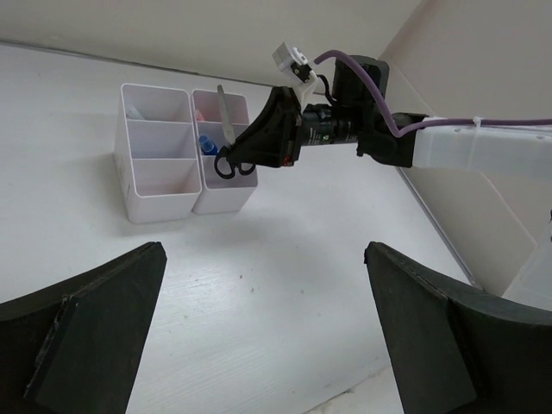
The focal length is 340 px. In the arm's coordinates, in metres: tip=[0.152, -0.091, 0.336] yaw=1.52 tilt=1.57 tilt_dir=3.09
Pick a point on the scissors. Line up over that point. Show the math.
Scissors: pixel (227, 125)
Where the gripper would land: (150, 390)
Offset right in the image ≈ 0.015 m
Offset up in the image ≈ 0.332 m
Image right, in the arm's axes = (cos(yaw), sin(yaw)) = (cos(1.52), sin(1.52)) = (0.051, 0.999)
Image up, in the arm's axes = (-sin(yaw), cos(yaw)) = (-0.999, 0.051)
Move = offset right × image right + offset up × image up = 0.015 × (0.051, 0.999) + 0.332 × (-0.999, 0.051) = (-0.331, 0.032) m
Goal = tip + move = (0.152, -0.091) + (-0.331, 0.032) = (-0.179, -0.059) m
Distance to move = √((-0.331)² + 0.032²) = 0.333 m
Already lined up (within 0.02 m)? 0.333 ≥ 0.02, so no
